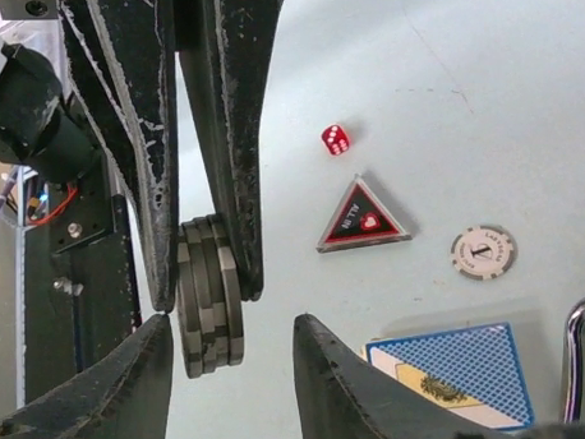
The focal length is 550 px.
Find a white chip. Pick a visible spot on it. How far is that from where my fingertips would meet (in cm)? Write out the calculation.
Where the fingertips would meet: at (230, 323), depth ≈ 14.9 cm
White chip: at (482, 249), depth ≈ 37.9 cm
Forward = object depth − fingertip depth = 37.9 − 14.9 = 23.0 cm
Right of the fingertips ≈ 17.3 cm
Down from the fingertips ≈ -2.3 cm
Total distance = √(forward² + right² + down²) = √(23.0² + 17.3² + (-2.3)²) = 28.9 cm
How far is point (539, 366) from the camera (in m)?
0.338
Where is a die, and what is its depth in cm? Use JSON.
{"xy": [335, 138], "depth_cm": 44.8}
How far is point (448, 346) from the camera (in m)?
0.345
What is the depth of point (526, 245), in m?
0.370
